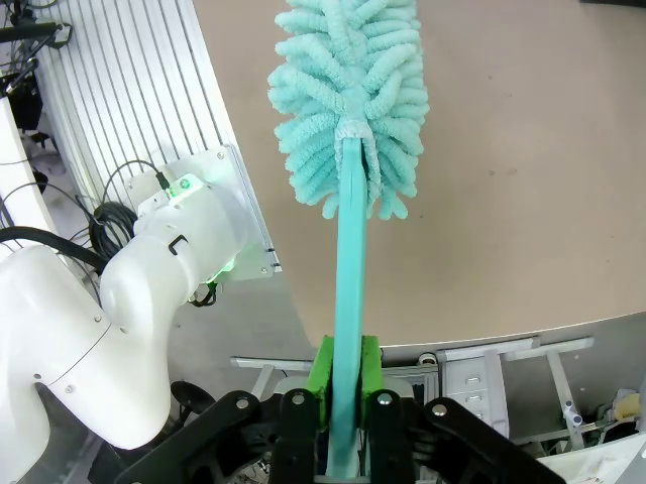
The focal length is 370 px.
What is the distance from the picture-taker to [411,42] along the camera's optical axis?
0.129m

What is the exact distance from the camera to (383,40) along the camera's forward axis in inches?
4.99

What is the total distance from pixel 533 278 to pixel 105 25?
0.771 m

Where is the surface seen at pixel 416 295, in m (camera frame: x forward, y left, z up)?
(0.436, -0.116, -0.056)

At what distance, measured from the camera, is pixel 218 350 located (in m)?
1.950

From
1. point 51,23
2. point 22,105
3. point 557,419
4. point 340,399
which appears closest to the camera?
point 340,399

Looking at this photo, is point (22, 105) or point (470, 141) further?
point (22, 105)

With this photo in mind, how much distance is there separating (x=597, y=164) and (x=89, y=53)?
2.614 feet

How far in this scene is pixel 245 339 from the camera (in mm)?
1847

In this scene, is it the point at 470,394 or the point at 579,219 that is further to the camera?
the point at 470,394

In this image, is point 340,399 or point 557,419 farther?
point 557,419

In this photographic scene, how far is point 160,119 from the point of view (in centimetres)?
54.2

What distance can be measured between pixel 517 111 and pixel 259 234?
432mm

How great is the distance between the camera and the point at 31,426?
265 millimetres

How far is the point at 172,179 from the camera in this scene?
582mm

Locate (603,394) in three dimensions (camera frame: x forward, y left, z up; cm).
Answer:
(149.5, -158.3, -81.4)

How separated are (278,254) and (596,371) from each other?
1.885 m

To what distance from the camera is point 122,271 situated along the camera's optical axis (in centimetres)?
39.0

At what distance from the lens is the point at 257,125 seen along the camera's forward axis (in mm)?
375

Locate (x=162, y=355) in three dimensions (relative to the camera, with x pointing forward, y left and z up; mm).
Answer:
(386, 187, -123)

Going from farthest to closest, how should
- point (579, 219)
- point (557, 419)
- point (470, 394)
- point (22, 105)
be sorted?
point (557, 419), point (470, 394), point (22, 105), point (579, 219)

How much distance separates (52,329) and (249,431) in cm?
29.7

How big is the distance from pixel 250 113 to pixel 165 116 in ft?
0.856
